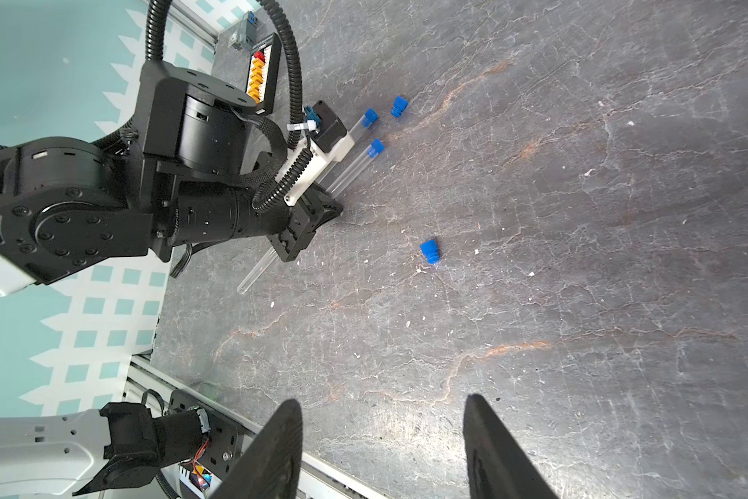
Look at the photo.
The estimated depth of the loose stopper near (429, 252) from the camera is 32.6 cm.
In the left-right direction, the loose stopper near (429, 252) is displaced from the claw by 5.1 cm to the right.
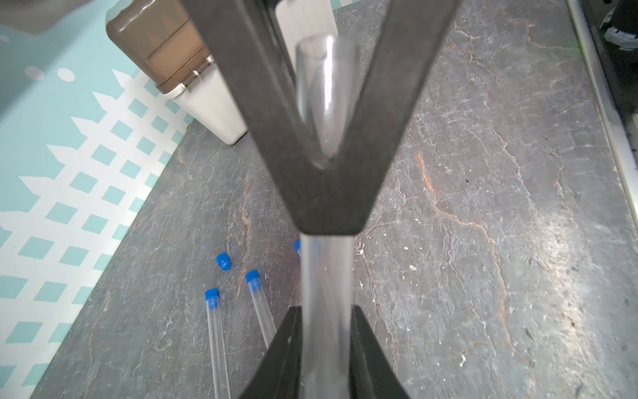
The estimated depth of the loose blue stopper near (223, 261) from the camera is 30.8 cm.
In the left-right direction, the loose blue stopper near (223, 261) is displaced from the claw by 13.7 cm to the left.
